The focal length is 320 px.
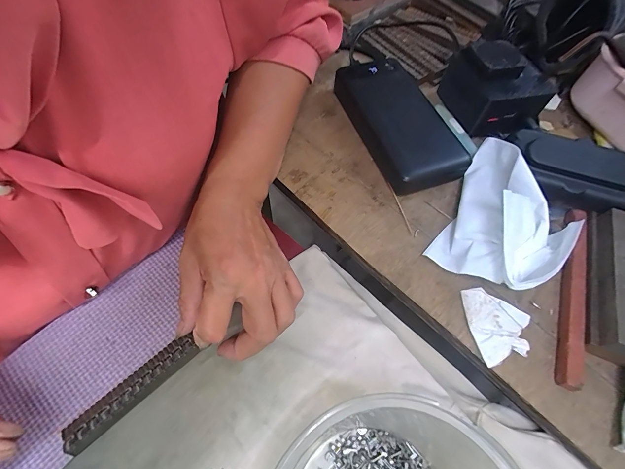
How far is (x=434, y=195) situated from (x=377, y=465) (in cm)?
21.6

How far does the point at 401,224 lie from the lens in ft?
0.892

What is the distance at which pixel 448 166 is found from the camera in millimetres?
275

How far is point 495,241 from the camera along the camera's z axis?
0.817ft

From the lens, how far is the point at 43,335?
24.5 cm

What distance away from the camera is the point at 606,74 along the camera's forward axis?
0.989ft

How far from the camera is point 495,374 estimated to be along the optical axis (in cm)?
21.9

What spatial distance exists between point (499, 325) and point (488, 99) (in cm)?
19.7

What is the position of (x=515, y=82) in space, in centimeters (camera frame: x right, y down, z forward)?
(18.8, -14.1, 29.2)

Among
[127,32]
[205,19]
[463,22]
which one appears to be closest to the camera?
[127,32]

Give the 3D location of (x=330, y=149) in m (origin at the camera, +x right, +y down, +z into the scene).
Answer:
(0.018, -0.083, 0.307)

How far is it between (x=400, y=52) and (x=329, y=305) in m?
0.301

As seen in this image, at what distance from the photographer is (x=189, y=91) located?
19.0 cm

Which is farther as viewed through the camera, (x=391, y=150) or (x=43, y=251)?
(x=391, y=150)

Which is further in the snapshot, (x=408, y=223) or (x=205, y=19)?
(x=408, y=223)

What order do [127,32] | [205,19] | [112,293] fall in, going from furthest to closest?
[112,293] → [205,19] → [127,32]

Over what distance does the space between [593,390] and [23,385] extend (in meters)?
0.401

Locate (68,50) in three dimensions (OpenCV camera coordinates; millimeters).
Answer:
(-105, -79, 136)

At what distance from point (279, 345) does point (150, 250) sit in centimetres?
13.1

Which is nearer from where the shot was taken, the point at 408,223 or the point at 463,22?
the point at 408,223

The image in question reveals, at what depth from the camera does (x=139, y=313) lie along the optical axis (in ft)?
0.839

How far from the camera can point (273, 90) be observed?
0.899 ft

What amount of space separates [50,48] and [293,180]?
18.7cm
